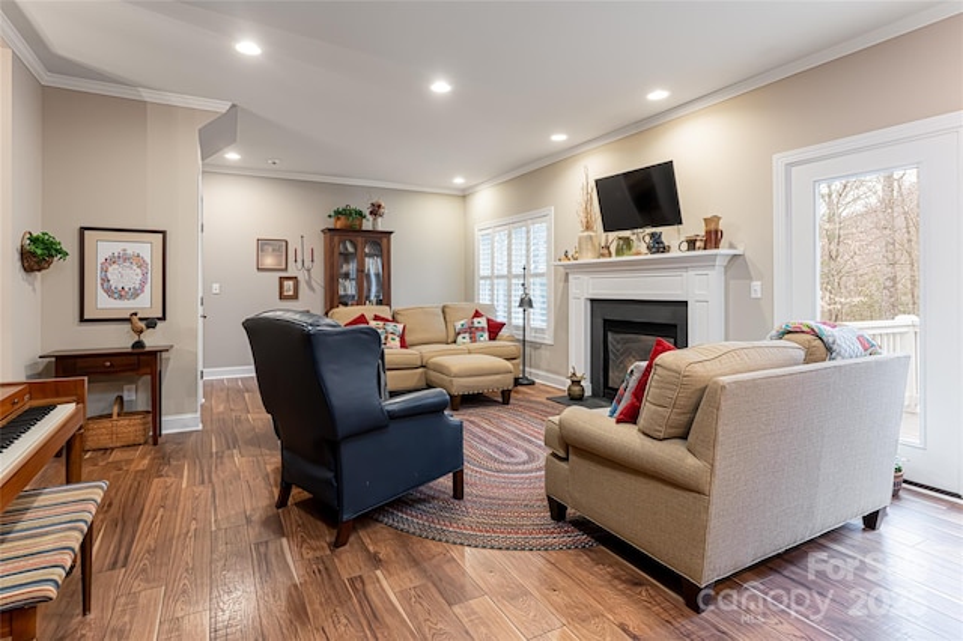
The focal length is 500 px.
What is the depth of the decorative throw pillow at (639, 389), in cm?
208.2
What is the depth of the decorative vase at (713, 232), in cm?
391.8
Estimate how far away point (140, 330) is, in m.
3.839
